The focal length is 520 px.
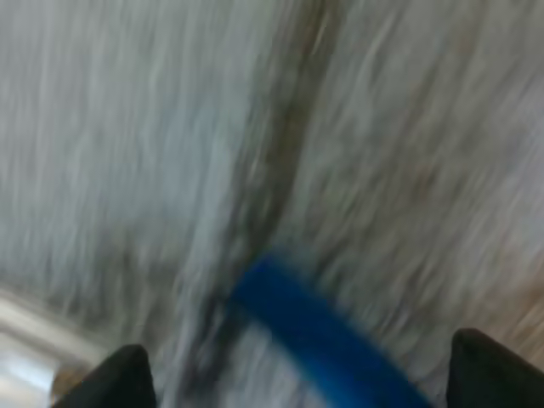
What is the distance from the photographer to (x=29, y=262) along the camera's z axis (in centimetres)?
14.7

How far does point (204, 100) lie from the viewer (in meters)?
0.126

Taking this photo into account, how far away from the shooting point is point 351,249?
12.3cm

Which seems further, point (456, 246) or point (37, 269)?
point (37, 269)

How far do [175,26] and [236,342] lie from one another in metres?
0.080

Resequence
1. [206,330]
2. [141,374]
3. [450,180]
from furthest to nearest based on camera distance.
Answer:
1. [206,330]
2. [450,180]
3. [141,374]

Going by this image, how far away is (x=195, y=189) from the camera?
13.0 centimetres

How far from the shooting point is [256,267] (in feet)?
0.423

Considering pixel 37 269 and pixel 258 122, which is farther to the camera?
pixel 37 269

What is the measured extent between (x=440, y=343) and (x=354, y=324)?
0.80 inches

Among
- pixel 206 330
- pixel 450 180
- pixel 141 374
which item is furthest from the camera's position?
pixel 206 330

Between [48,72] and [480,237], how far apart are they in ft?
0.374

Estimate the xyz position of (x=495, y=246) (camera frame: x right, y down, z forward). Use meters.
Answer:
(0.047, 0.007, 0.116)

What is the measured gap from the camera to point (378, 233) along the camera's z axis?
0.398 feet

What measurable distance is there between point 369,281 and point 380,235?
12 mm

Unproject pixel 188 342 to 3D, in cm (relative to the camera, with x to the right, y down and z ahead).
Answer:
(-2.5, 3.4, 13.8)

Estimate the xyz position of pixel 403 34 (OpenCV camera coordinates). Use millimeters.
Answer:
(26, -39, 113)

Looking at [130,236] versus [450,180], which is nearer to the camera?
[450,180]

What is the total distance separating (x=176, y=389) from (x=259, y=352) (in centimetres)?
2.6

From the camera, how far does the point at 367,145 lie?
11.8cm

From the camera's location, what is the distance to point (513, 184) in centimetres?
11.2

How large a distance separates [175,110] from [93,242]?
4.3 centimetres

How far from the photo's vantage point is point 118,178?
0.135 meters
